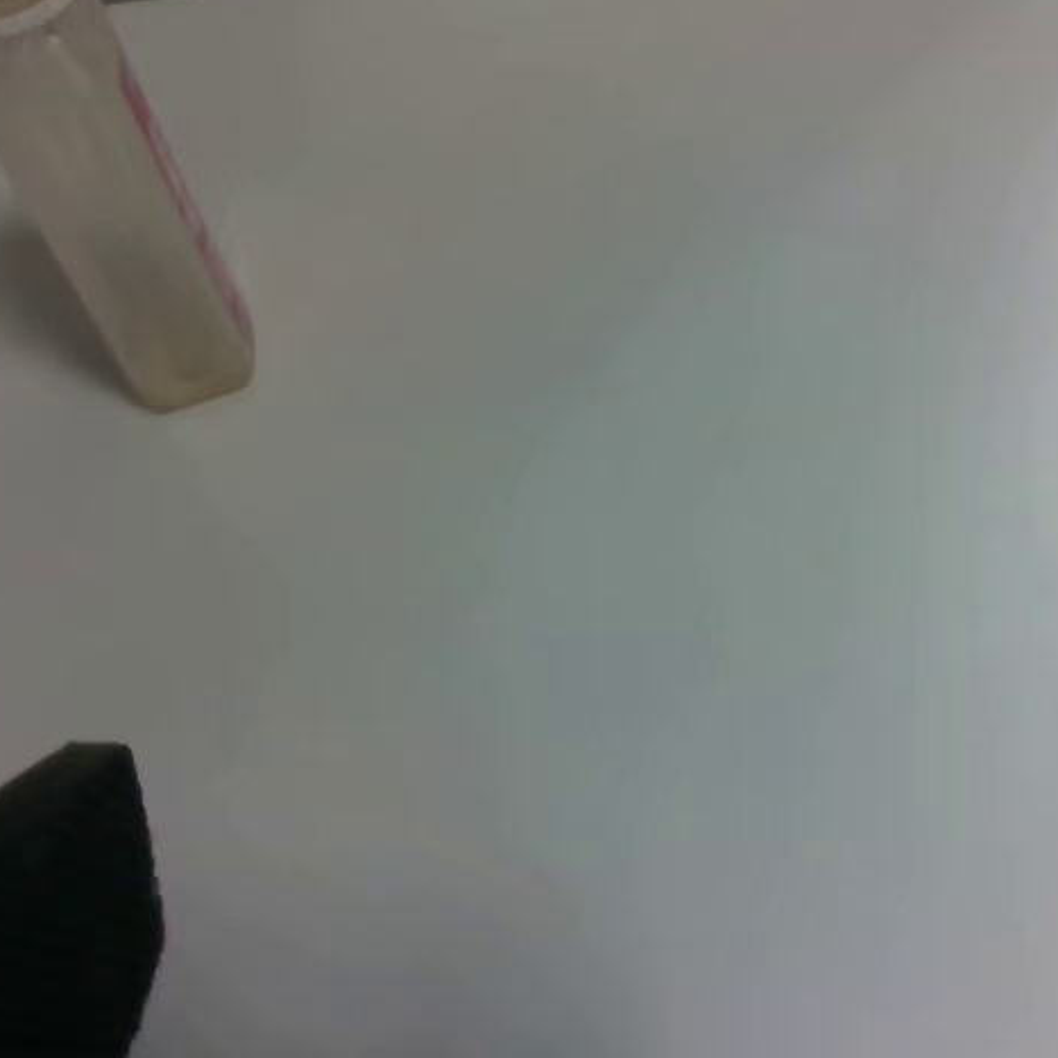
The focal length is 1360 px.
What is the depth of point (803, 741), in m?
0.361
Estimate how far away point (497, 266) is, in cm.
47.8
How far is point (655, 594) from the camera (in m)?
0.391
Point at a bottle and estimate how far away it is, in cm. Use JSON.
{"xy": [139, 243], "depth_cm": 38.3}
